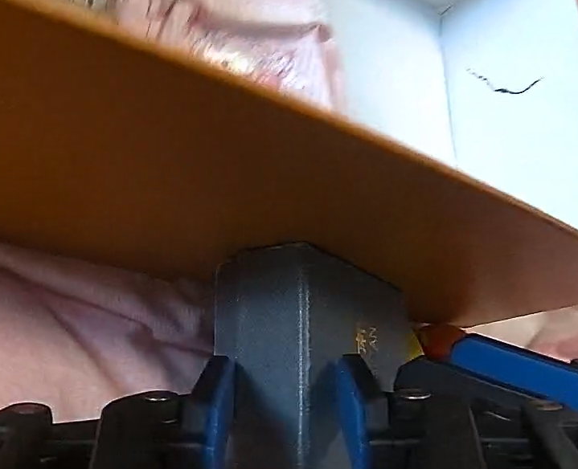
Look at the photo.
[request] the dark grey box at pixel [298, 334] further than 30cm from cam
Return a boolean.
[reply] False
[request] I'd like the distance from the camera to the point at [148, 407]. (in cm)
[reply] 10.4cm.
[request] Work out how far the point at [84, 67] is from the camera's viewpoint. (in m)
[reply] 0.091m.
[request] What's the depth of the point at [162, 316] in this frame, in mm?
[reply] 198mm.
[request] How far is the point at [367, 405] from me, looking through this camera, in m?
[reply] 0.115m.
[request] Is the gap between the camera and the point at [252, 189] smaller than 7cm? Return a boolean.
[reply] False
